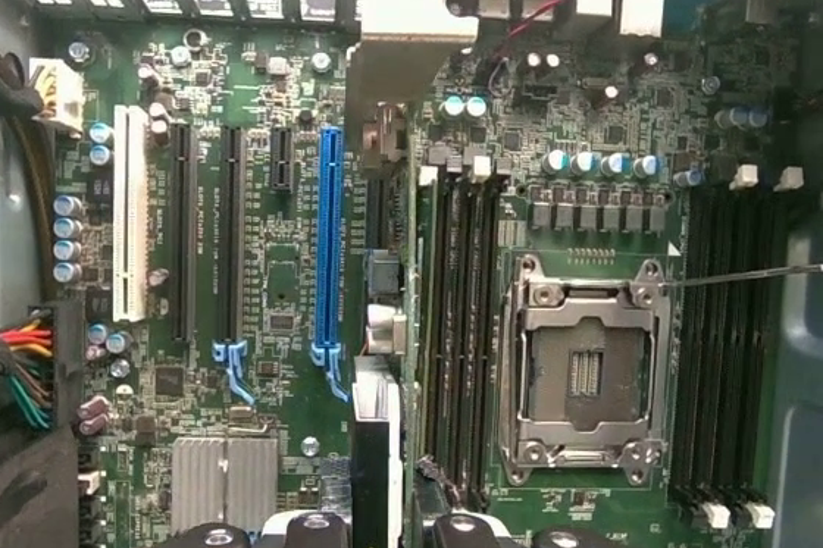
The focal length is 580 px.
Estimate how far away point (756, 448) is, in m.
0.262
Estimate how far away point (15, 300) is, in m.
0.224
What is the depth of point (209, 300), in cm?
24.7
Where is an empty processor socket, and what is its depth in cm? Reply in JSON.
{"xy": [584, 370], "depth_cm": 25.7}
